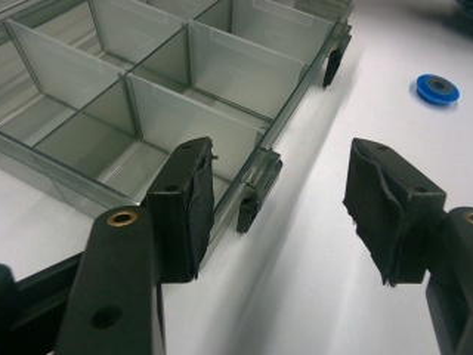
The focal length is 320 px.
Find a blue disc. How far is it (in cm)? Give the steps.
Position in the image: (438, 90)
Edge pixels: (417, 89), (457, 89)
Size in pixels = 457 - 417 = 40 px
True size: about 2.8 cm
Distance = focal length * true size / size in pixels = 320 * 2.8 / 40 = 22.4 cm
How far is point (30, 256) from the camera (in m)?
0.124
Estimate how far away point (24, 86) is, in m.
0.170
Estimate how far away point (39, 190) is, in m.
0.141
